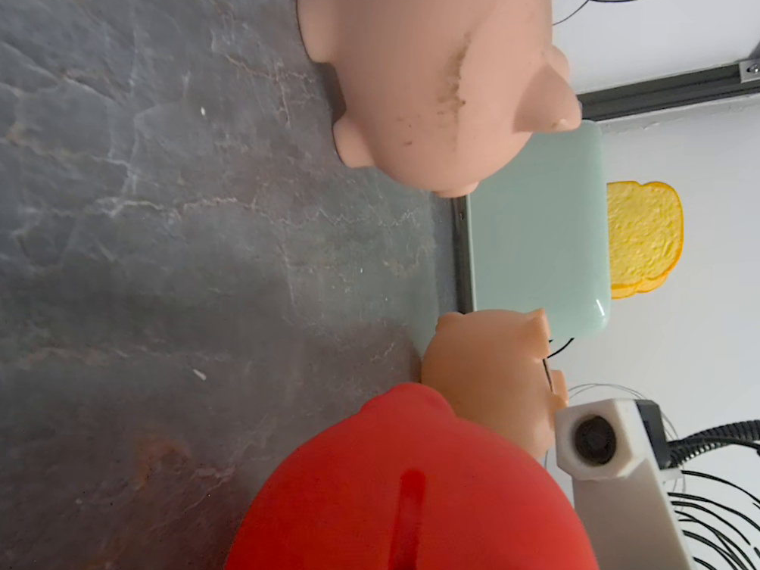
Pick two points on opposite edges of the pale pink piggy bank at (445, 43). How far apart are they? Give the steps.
Actual size ~ 9.1 cm
Opposite edges: (336, 70), (551, 18)
Size in pixels = sqrt((551 - 336)**2 + (70 - 18)**2) = 221 px
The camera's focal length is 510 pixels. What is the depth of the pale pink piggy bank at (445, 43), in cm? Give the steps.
Depth = focal length * actual size / size in pixels = 510 * 9.1 / 221 = 21.0 cm
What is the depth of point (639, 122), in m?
0.750
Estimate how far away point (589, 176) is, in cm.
53.4
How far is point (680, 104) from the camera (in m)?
0.723
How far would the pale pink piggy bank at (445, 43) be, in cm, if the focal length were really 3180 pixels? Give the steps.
Depth = focal length * actual size / size in pixels = 3180 * 9.1 / 221 = 130.9 cm
